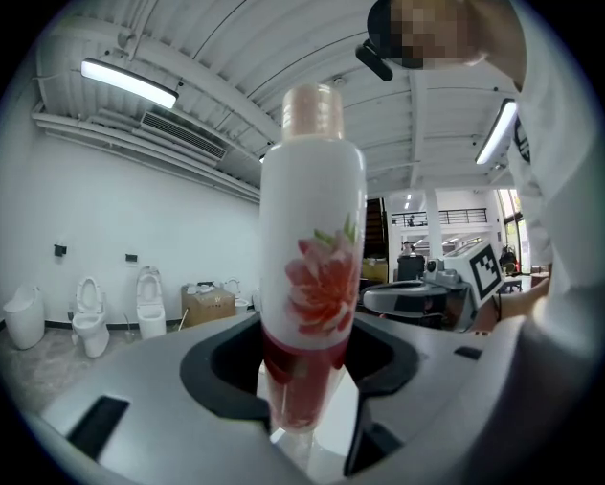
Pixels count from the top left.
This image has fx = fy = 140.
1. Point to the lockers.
not in view
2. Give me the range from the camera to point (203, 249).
2.4 metres
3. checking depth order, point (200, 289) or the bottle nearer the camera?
the bottle
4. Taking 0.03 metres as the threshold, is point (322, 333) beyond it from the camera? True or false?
true
